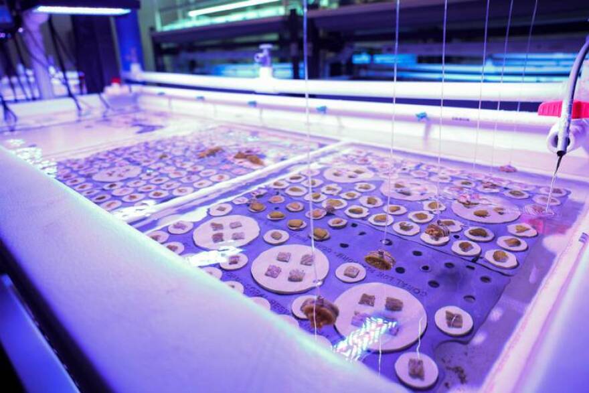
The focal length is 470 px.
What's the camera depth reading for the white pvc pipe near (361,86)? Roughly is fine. 92 cm
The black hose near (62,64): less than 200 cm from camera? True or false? true
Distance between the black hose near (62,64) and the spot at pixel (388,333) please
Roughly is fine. 123 cm
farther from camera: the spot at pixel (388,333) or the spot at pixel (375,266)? the spot at pixel (375,266)
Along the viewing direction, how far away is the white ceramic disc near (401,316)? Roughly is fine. 41 cm
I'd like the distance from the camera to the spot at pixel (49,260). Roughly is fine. 36 cm
